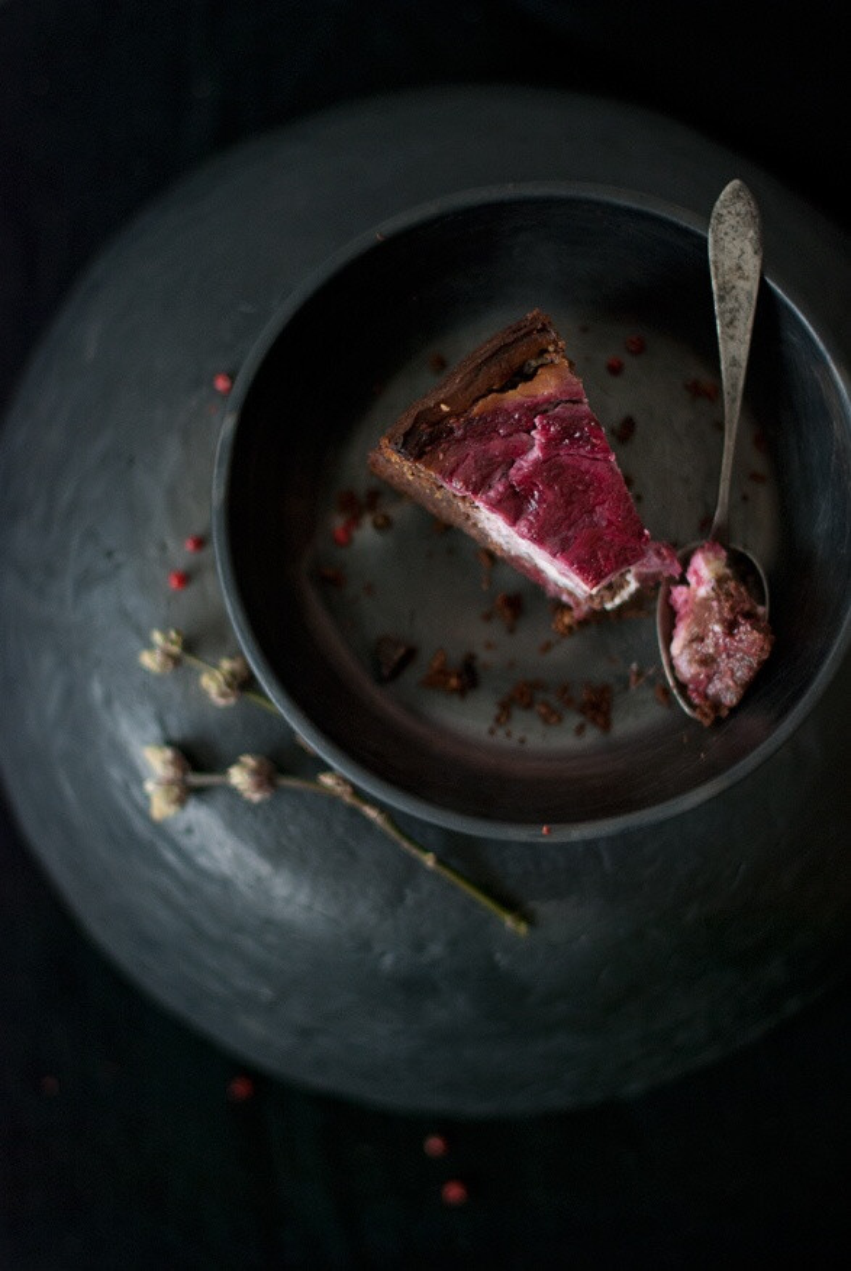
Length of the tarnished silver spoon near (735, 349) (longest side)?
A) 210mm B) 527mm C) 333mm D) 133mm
D)

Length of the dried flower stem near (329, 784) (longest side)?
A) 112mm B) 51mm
A)

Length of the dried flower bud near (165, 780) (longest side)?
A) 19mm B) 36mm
A)

